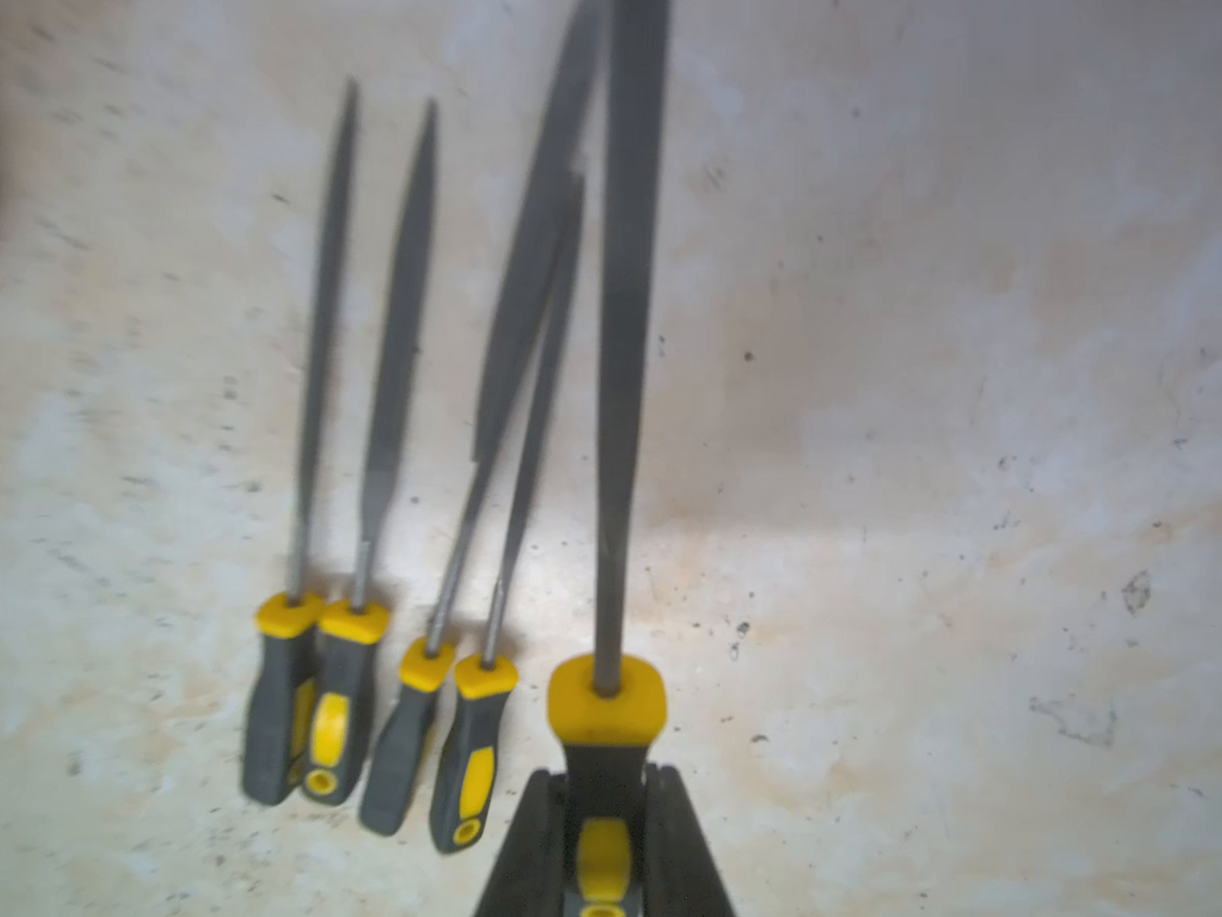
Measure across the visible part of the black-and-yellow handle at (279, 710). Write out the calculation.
Real size ≈ 5.6 cm
Edge pixels: (270, 804), (291, 605)
Size in the image = √((291 - 270)² + (804 - 605)²) = 200 px
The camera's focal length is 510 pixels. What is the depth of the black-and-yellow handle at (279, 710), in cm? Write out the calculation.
Distance from the camera = focal length · real size / size in the image = 510 · 5.6 / 200 = 14.3 cm
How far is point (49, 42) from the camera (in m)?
0.105
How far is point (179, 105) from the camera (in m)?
0.108
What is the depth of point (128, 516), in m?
0.139
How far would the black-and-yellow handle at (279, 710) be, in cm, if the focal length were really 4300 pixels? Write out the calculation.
Distance from the camera = focal length · real size / size in the image = 4300 · 5.6 / 200 = 120.4 cm
